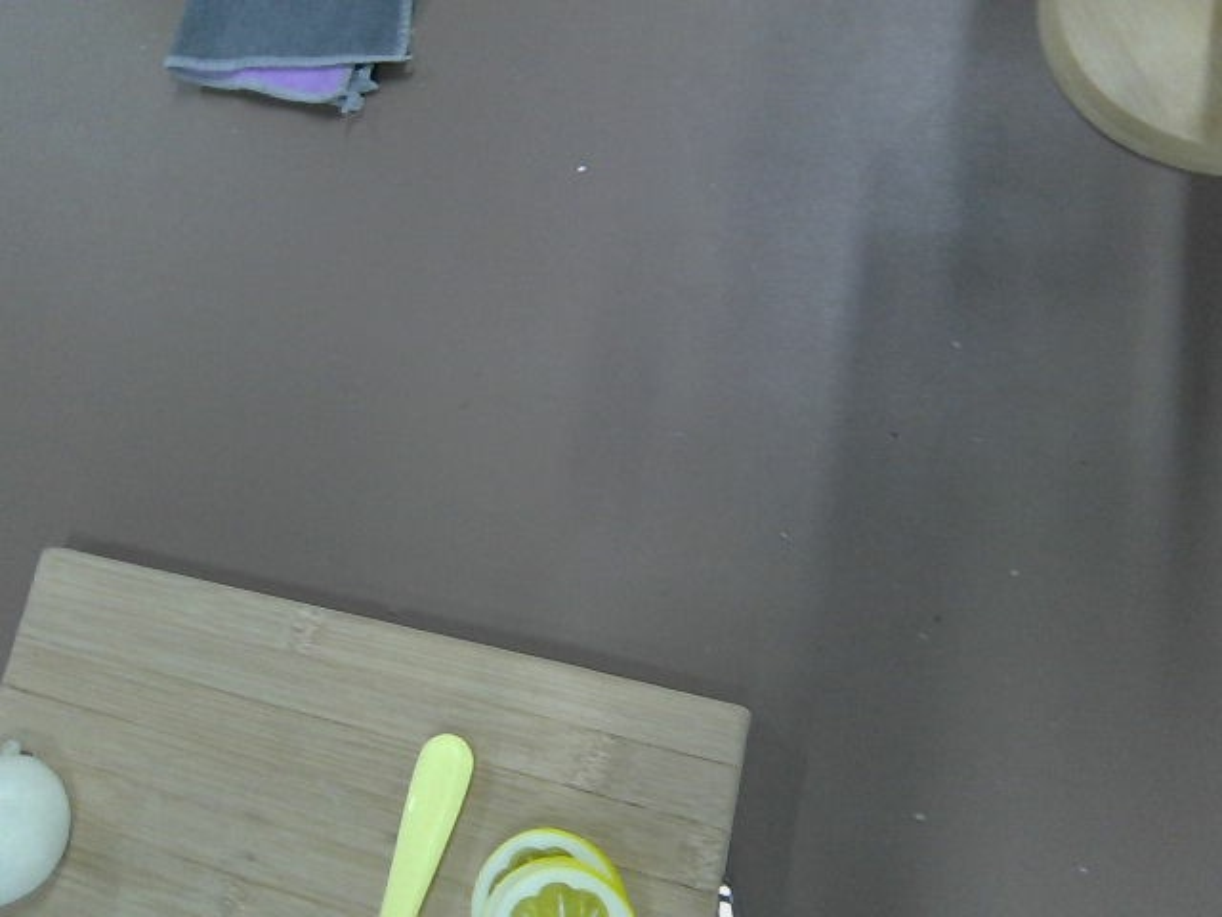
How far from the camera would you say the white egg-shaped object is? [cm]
about 36.1 cm

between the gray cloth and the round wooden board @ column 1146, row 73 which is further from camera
the gray cloth

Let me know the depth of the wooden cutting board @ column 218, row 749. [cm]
about 36.8 cm

